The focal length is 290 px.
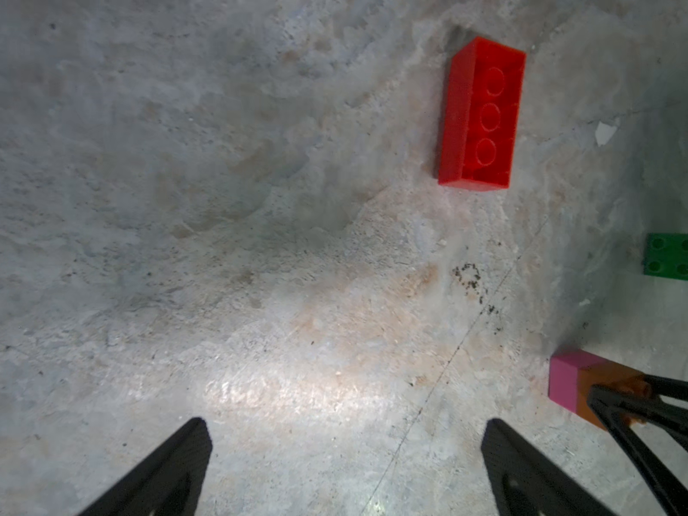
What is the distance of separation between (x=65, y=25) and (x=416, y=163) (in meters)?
0.163

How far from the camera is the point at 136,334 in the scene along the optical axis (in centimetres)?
13.5

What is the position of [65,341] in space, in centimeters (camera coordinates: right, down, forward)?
(-12.3, 3.4, 12.7)

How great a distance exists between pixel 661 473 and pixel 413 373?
140mm

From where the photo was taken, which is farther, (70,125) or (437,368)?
(437,368)

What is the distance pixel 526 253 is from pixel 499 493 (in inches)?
5.97

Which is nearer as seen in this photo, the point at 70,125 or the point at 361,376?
the point at 70,125

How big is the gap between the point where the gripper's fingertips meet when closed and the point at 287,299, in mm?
73

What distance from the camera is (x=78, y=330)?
0.128m

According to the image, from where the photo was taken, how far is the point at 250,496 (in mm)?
159

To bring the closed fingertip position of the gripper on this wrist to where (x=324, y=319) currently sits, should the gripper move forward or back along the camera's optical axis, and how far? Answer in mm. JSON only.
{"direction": "forward", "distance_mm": 65}

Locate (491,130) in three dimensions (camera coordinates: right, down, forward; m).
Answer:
(0.077, -0.062, 0.152)

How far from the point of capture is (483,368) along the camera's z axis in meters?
0.195

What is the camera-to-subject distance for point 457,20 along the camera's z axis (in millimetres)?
163

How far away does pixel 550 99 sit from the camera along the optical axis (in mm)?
186

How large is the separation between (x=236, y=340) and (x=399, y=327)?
9.2cm

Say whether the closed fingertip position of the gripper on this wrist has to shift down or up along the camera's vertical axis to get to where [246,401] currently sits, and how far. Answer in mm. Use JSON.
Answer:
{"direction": "down", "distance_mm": 19}

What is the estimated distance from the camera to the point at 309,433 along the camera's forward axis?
0.541 ft

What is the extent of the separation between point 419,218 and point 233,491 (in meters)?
0.176

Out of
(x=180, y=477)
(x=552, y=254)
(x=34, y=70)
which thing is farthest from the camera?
(x=552, y=254)

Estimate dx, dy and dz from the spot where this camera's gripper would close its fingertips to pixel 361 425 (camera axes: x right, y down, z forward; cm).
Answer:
(1.0, 4.3, 7.9)

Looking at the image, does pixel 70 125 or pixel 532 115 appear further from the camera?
pixel 532 115

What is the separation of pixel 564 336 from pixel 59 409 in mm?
305

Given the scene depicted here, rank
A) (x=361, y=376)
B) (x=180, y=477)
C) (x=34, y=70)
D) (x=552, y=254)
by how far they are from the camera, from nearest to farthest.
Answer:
(x=180, y=477) < (x=34, y=70) < (x=361, y=376) < (x=552, y=254)

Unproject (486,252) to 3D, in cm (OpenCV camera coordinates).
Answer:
(9.2, -0.3, 18.5)

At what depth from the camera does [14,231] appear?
119 mm

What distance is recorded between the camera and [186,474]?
8.1 cm
